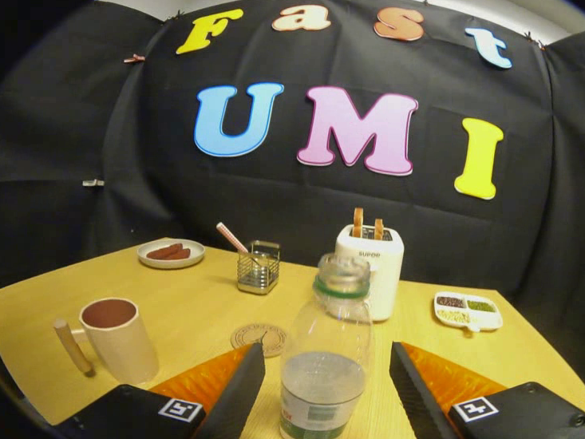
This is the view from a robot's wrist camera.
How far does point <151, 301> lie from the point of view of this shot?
Approx. 446 mm.
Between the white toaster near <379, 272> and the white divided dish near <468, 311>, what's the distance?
Approx. 241 mm.
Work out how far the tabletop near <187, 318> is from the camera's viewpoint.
Approx. 398 mm.
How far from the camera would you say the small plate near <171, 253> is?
Approx. 692 mm.
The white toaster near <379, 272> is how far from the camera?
Approx. 413 mm.
